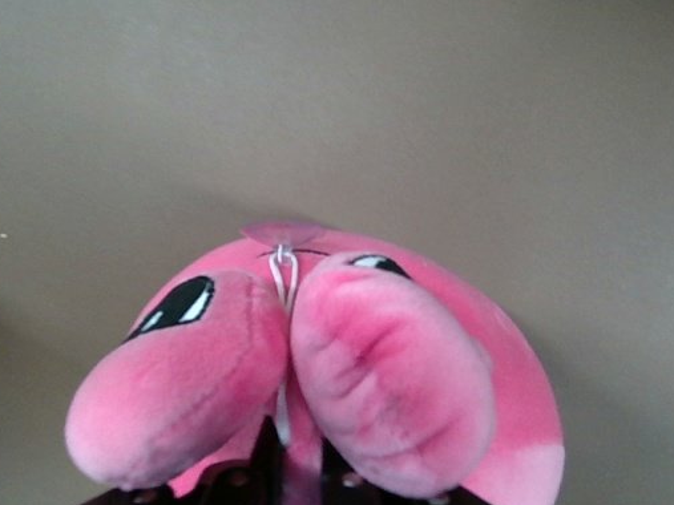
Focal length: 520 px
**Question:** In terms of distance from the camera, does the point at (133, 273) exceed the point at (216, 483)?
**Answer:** yes

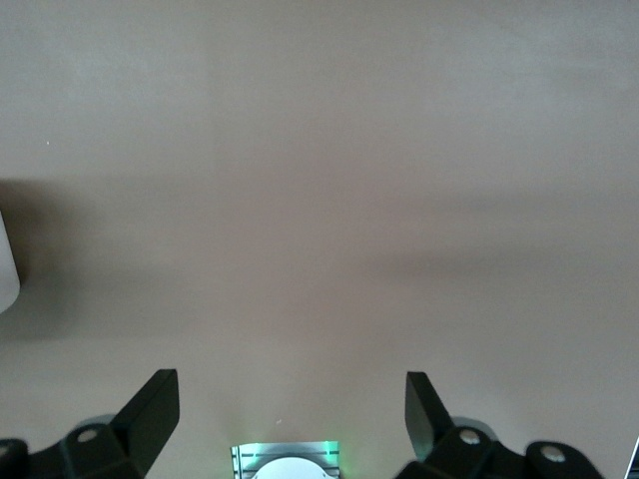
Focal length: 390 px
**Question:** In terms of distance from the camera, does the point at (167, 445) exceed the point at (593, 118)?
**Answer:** yes

